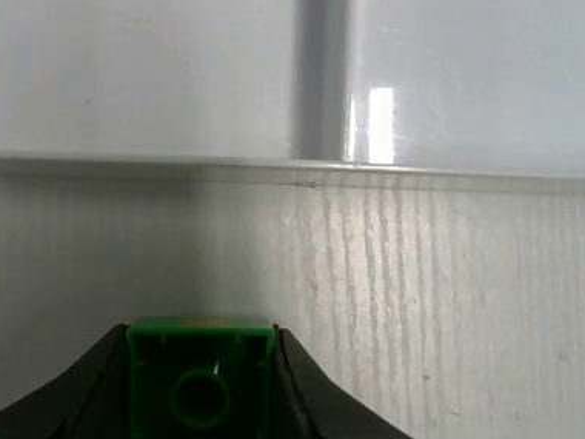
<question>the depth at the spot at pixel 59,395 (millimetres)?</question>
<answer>Approximately 93 millimetres</answer>
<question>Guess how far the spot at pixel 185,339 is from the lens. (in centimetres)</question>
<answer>Approximately 12.5 centimetres</answer>
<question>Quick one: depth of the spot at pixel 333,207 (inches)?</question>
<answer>Approximately 5.9 inches</answer>
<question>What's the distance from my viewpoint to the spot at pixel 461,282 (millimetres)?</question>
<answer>Approximately 153 millimetres</answer>
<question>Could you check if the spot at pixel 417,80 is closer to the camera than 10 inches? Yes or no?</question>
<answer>Yes</answer>
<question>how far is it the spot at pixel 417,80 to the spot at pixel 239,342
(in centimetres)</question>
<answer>Approximately 7.6 centimetres</answer>
